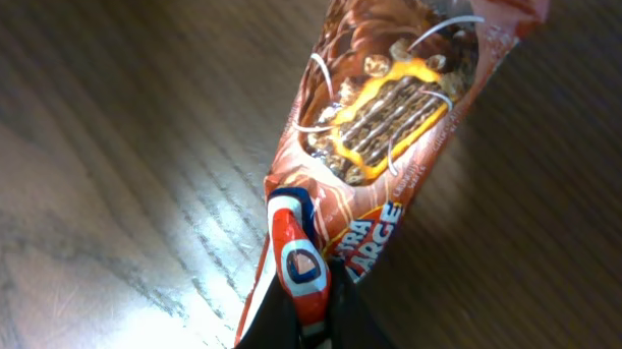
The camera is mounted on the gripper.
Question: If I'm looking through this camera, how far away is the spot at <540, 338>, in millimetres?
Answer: About 93 millimetres.

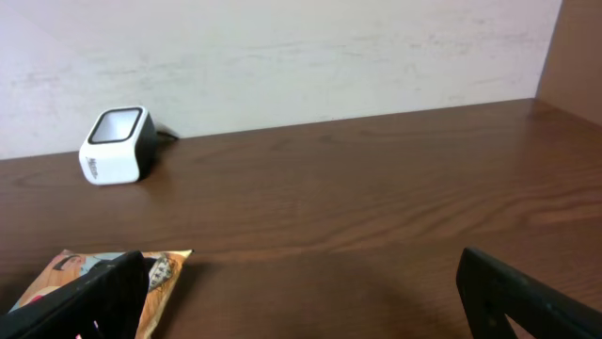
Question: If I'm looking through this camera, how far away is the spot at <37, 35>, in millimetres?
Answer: About 496 millimetres.

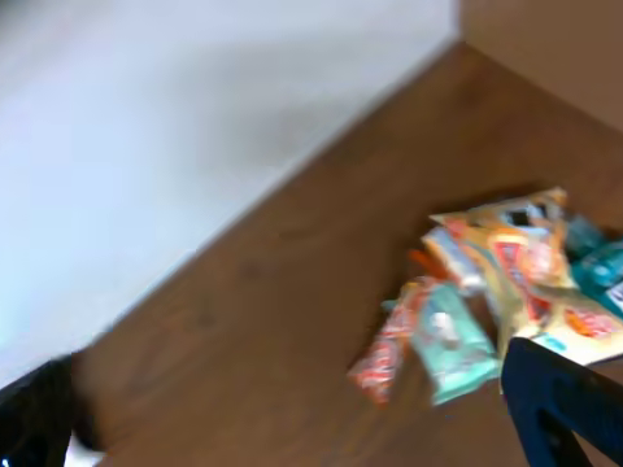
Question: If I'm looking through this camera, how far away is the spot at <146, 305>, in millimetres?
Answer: About 637 millimetres.

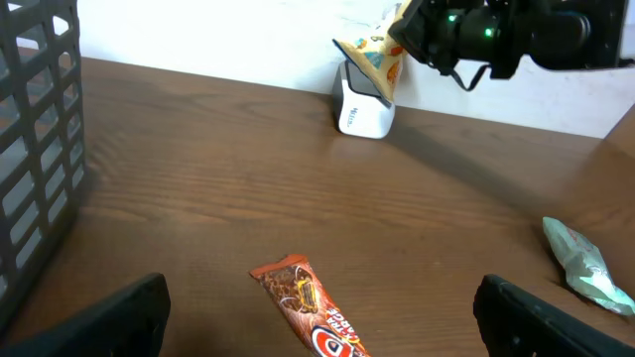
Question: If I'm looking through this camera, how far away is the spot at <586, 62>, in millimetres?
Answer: About 252 millimetres.

